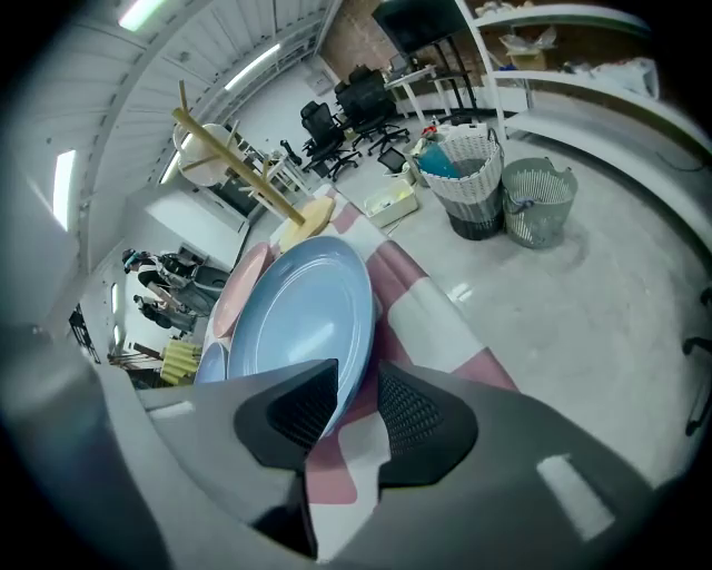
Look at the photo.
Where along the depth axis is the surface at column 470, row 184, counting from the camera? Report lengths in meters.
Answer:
0.508 m
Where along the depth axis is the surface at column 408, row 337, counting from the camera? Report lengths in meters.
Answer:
0.128 m
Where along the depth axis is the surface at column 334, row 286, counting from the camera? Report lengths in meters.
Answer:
0.184 m
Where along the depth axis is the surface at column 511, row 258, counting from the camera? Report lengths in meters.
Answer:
0.624 m
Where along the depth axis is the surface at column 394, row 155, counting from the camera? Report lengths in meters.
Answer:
1.339 m
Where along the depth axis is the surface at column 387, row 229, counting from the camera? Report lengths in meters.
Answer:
1.157 m
